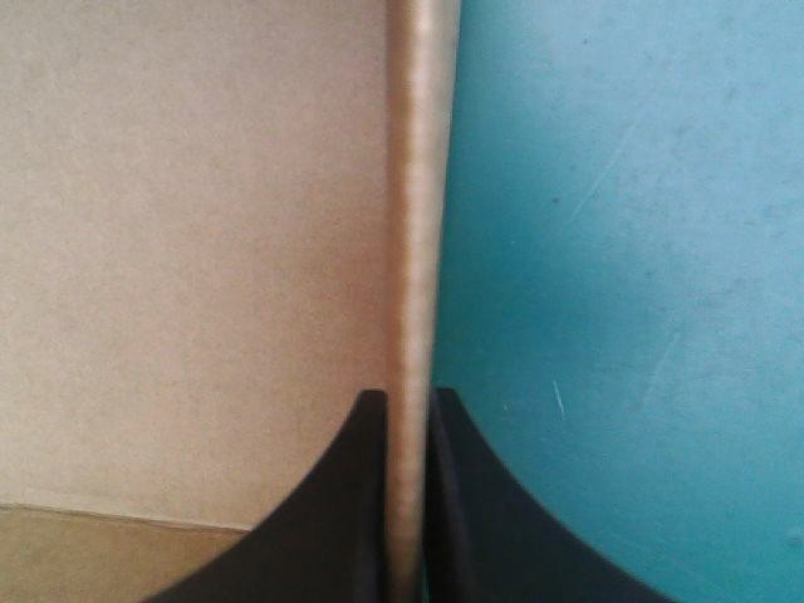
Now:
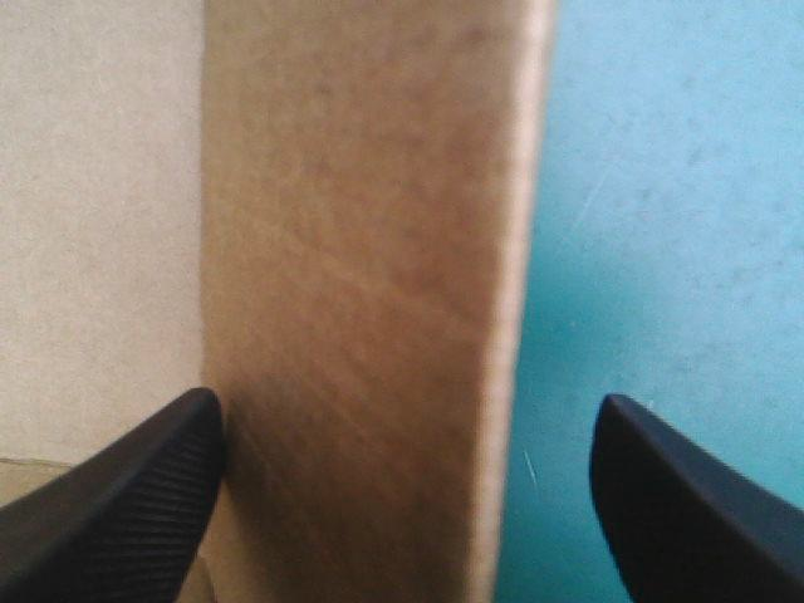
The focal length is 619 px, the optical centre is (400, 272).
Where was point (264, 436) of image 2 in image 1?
moved
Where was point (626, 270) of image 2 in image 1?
[660, 206]
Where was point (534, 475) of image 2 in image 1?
[564, 406]
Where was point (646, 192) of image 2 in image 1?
[682, 129]
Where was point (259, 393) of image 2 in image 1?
moved
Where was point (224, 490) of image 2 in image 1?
moved
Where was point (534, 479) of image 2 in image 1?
[564, 410]
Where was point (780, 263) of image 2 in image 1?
out of view
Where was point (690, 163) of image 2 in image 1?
[727, 101]
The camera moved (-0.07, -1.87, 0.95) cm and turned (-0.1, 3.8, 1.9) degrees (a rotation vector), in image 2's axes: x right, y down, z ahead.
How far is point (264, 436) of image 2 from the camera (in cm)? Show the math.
Match in image 1: it moved, so can't triangulate
Depth by eye: about 12.0 cm
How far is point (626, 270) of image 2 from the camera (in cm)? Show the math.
Match in image 1: (660, 206)
Lens distortion: small
Corrected for the turn = (660, 206) rotated by (0.1, -3.8, -1.9) degrees = (611, 199)
Shift in y = 199 - 270 = -71 px
Pixels from centre = 199 - 272 = -73 px
Depth = (focal length * move down - pixels from centre * move ahead) / shift = (619 * (-1.87) - (-73) * 0.95) / (-71) = (-1157.53 - (-69.35)) / (-71) = -1088.18 / (-71) = 15.3 cm
